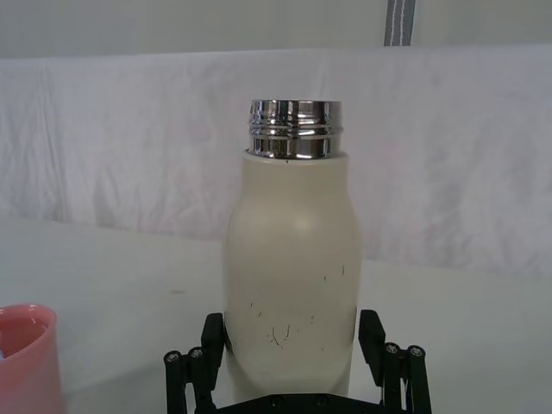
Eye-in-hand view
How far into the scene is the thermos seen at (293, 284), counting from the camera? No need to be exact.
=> About 136 millimetres from the camera.
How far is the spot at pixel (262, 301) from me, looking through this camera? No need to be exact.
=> It's 140 millimetres away.
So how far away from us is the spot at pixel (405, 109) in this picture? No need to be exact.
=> Depth: 502 millimetres.
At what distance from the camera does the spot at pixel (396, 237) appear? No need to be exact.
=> About 560 millimetres.
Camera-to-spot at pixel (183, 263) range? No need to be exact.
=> I'd estimate 506 millimetres.
